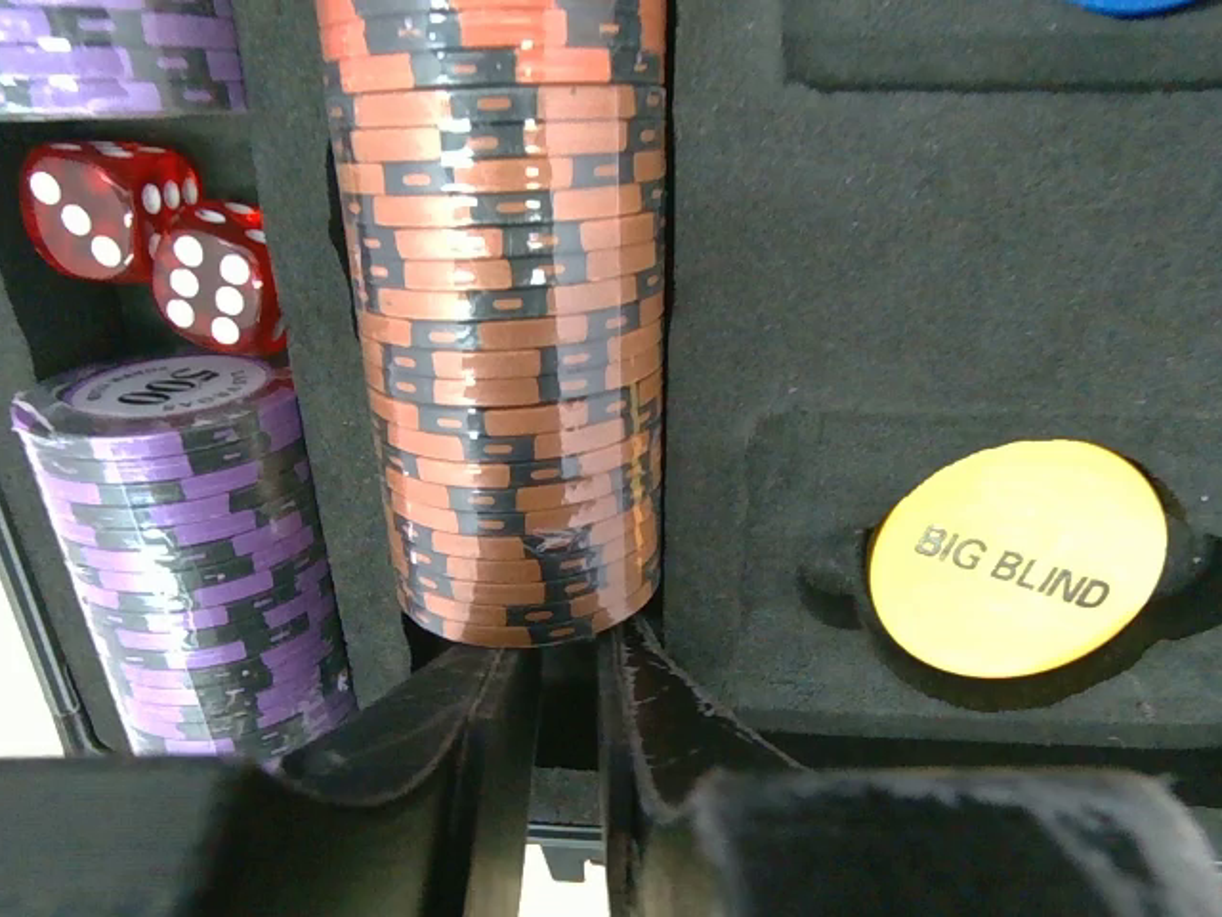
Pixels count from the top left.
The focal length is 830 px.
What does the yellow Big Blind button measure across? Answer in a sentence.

That'd be about 4.7 centimetres.

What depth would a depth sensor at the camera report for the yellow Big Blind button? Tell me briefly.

About 13.6 centimetres.

